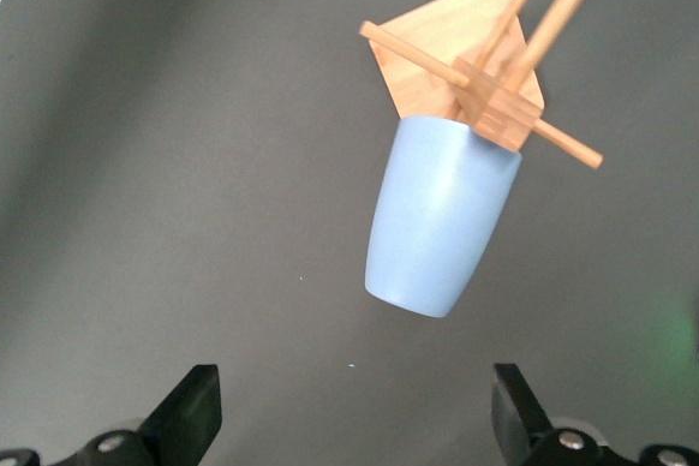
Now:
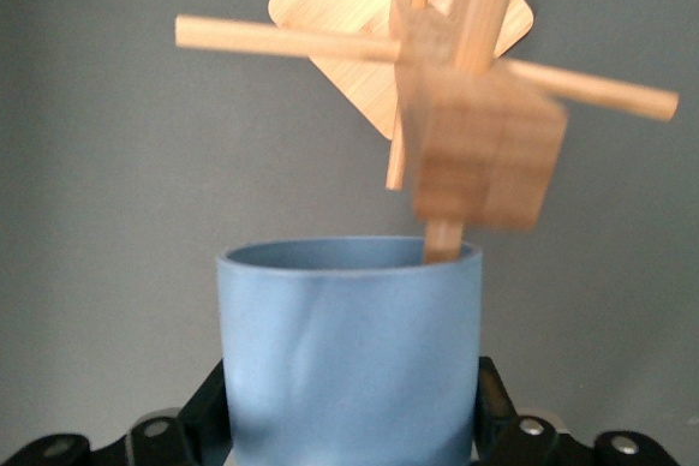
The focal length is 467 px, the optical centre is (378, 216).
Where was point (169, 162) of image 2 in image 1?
[249, 115]
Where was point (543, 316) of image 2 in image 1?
[482, 336]
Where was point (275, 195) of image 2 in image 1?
[317, 167]
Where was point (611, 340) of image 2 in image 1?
[528, 375]
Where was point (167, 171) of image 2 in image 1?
[245, 120]
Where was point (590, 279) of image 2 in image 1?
[526, 316]
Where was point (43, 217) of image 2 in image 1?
[132, 121]
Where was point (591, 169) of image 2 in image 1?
[552, 229]
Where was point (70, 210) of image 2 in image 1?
[155, 123]
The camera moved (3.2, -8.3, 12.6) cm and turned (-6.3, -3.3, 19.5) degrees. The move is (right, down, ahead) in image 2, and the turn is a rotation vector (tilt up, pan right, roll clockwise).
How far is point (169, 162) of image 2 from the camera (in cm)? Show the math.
Same point in image 1: (249, 115)
Lens distortion: small
Corrected for the turn = (249, 115) rotated by (6.3, 3.3, -19.5) degrees = (239, 108)
Parallax in x = 239 - 169 = 70 px
Pixels from centre = 239 - 378 = -139 px
Depth = (focal length × move right - pixels from centre × move ahead) / parallax = (467 × 3.2 - (-139) × 12.6) / 70 = (1494.4 - (-1751.4)) / 70 = 3245.8 / 70 = 46.4 cm
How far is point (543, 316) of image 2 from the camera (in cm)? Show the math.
Same point in image 1: (482, 336)
Lens distortion: small
Corrected for the turn = (482, 336) rotated by (6.3, 3.3, -19.5) degrees = (534, 239)
Parallax in y = 239 - 316 = -77 px
Pixels from centre = 239 - 216 = 23 px
Depth = (focal length × move down - pixels from centre × move ahead) / parallax = (467 × (-8.3) - 23 × 12.6) / (-77) = (-3876.1 - 289.8) / (-77) = -4165.9 / (-77) = 54.1 cm
